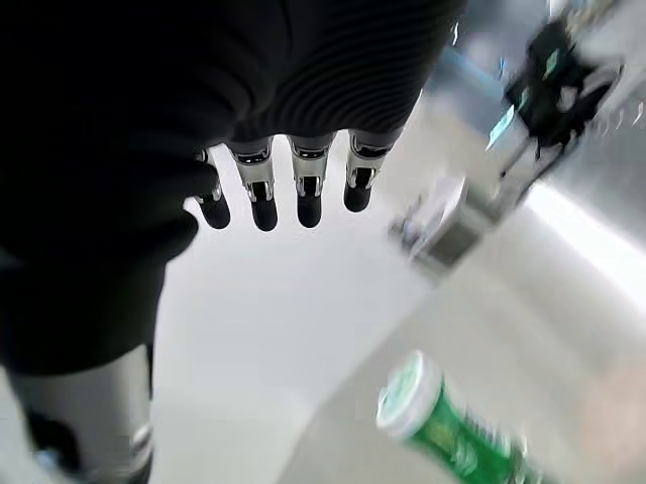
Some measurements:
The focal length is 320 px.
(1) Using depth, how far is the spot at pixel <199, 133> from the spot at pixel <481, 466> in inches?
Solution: 9.8
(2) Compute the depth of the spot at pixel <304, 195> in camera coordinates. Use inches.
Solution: 6.6
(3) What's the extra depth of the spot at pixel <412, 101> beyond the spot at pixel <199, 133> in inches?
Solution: 1.1
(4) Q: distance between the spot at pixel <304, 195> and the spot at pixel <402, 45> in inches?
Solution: 4.3
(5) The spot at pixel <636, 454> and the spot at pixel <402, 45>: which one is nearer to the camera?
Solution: spot at pixel <402, 45>
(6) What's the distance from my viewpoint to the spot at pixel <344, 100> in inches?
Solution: 2.9
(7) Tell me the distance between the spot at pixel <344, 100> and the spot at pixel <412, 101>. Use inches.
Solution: 0.7
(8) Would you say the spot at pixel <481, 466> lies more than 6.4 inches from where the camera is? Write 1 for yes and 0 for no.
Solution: 1
